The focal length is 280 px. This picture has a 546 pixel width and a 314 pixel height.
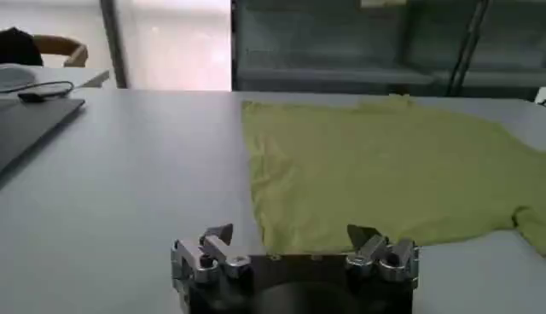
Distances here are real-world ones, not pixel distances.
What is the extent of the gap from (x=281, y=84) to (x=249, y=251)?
4.543 feet

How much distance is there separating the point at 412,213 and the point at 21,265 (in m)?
0.37

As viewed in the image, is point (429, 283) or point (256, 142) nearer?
point (429, 283)

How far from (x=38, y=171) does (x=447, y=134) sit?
2.101 ft

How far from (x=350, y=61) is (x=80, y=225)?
4.700 feet

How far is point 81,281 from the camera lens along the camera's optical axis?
0.717 feet

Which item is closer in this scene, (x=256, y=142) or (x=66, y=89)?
(x=256, y=142)

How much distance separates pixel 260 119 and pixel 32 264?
39.0 cm

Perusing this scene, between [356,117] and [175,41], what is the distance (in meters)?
1.43

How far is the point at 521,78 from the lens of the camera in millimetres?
1400

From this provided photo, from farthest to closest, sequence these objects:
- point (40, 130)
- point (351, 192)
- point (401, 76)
point (401, 76)
point (40, 130)
point (351, 192)

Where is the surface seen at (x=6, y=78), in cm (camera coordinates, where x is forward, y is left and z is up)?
(63.5, 60.6, 18.6)

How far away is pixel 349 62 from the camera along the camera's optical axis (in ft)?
4.62

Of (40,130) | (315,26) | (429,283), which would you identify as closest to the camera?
(429,283)

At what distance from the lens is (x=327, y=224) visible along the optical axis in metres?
0.29

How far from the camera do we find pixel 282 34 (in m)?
1.47

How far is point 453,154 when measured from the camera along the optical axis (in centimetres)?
44.5

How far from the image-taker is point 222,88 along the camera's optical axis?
5.844ft

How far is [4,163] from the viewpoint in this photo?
33.5cm

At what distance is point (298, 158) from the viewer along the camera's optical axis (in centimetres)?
41.0

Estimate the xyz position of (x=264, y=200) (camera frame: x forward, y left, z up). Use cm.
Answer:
(31.8, 1.0, -4.5)

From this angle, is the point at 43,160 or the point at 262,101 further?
the point at 262,101

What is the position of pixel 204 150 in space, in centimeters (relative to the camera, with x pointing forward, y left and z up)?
(41.6, 10.3, 1.4)
